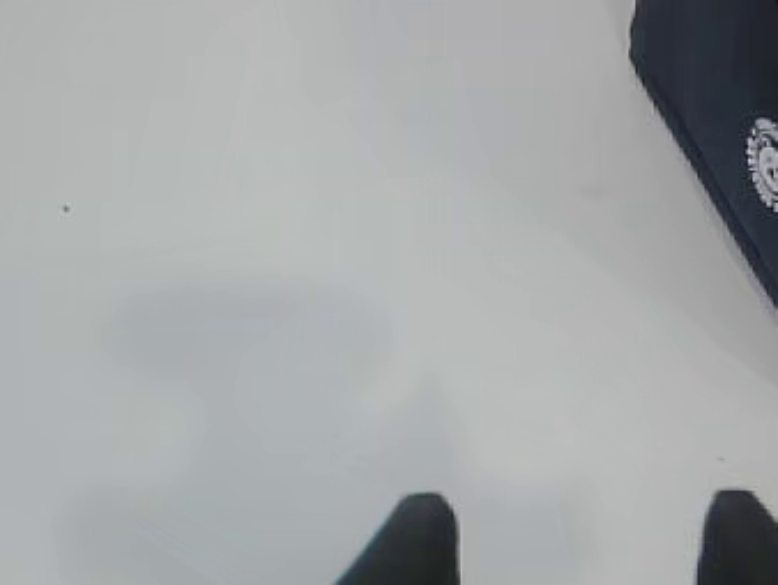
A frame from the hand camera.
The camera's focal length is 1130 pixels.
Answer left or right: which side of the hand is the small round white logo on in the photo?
right
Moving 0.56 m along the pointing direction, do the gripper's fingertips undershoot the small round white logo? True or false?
false
